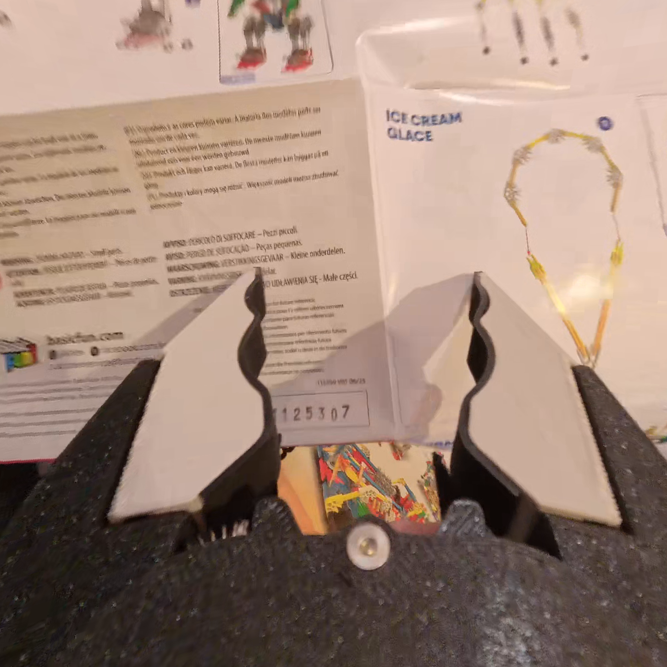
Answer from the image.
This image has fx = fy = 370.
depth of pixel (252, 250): 14.7 centimetres
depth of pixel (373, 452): 35.0 centimetres
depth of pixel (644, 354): 13.7 centimetres
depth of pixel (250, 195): 14.2 centimetres
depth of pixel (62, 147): 14.5 centimetres
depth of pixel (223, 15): 14.4 centimetres
